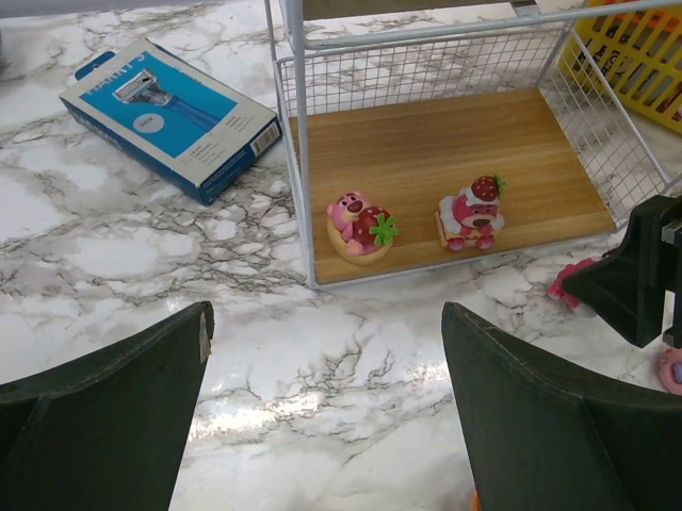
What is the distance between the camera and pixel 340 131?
433mm

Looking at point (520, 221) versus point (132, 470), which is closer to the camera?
point (132, 470)

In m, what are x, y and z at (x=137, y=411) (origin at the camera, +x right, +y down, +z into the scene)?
(-0.048, 0.035, 0.096)

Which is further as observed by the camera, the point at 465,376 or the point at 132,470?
the point at 465,376

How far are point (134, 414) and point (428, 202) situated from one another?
34.1 cm

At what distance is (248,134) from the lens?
40.3 cm

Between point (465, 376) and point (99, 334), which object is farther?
point (99, 334)

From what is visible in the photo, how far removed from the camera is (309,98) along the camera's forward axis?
46.8cm

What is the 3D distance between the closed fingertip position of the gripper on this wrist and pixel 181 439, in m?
0.06

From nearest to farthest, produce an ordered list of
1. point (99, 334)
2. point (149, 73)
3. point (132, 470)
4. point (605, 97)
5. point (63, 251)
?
1. point (132, 470)
2. point (99, 334)
3. point (63, 251)
4. point (149, 73)
5. point (605, 97)

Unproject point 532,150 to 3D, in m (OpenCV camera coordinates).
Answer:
(0.196, -0.115, 0.432)

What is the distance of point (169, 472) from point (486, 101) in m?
0.47

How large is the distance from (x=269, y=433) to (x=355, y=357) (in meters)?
0.09

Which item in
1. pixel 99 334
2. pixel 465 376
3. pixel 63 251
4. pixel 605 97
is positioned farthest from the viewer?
pixel 605 97

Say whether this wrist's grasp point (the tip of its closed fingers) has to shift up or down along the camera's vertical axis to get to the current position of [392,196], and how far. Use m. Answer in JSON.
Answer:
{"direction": "up", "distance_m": 0.080}

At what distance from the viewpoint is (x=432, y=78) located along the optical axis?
1.610 ft

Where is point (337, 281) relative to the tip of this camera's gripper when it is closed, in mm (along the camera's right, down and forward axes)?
(1, -1, 212)

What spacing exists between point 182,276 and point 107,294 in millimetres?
65

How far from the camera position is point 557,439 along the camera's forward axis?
0.229 feet

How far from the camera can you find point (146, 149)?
0.39 m

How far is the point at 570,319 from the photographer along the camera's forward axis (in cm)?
36.7

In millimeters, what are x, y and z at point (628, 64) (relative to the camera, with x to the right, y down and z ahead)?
(301, -208, 437)

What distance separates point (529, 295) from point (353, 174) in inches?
7.84

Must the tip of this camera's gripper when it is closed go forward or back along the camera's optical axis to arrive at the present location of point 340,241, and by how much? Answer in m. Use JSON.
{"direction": "forward", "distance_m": 0.205}

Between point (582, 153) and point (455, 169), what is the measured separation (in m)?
0.15

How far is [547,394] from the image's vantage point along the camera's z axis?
7.3cm

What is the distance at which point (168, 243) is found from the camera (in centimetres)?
38.4
